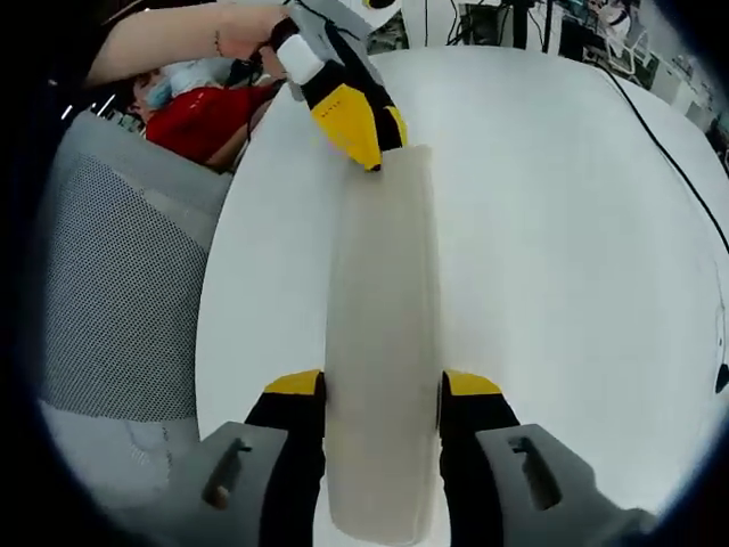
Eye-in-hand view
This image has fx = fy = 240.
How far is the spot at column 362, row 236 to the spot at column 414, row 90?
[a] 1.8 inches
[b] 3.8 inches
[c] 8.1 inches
c
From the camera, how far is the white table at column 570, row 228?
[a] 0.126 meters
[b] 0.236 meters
a
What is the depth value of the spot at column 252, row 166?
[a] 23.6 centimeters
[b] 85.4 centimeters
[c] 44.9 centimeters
a
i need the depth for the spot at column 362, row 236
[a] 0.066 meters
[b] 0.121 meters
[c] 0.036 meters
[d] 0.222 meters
b
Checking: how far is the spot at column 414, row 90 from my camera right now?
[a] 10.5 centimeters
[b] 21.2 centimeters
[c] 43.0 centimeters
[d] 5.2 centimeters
b
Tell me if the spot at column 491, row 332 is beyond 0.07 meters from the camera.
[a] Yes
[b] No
a
